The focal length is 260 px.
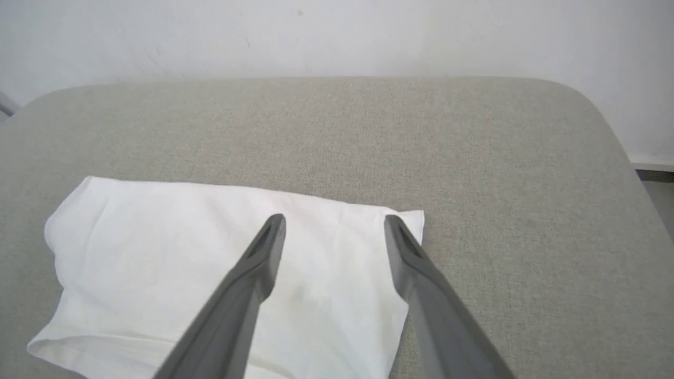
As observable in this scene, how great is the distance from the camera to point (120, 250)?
0.827 ft

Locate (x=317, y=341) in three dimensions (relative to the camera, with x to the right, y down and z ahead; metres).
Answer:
(-0.013, 0.110, 0.186)

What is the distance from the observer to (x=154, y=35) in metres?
0.55

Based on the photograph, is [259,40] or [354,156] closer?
[354,156]

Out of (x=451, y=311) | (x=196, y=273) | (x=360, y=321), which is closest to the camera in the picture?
(x=451, y=311)

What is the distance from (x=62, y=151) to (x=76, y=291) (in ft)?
0.82

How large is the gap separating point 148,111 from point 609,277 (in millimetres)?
589

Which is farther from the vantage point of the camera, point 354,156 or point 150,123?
point 150,123

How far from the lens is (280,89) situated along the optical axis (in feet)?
1.33

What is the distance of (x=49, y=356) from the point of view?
8.29 inches

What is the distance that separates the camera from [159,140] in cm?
34.8

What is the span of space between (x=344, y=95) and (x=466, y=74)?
0.943 ft

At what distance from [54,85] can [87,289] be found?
0.87 m

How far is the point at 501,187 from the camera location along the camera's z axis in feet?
0.84

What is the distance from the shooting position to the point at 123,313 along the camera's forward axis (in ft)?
0.72

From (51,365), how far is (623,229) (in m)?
0.52

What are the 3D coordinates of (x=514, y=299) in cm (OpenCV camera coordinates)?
(13.9, 8.6, 19.9)

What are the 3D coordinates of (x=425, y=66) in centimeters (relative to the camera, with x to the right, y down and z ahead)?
(17.4, -23.7, 50.0)

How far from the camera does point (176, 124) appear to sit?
36.5 cm

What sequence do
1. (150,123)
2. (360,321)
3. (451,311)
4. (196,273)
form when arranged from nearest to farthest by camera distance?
1. (451,311)
2. (360,321)
3. (196,273)
4. (150,123)

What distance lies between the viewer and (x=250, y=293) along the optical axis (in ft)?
0.23

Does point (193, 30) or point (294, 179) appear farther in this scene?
point (193, 30)

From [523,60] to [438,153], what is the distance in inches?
13.42
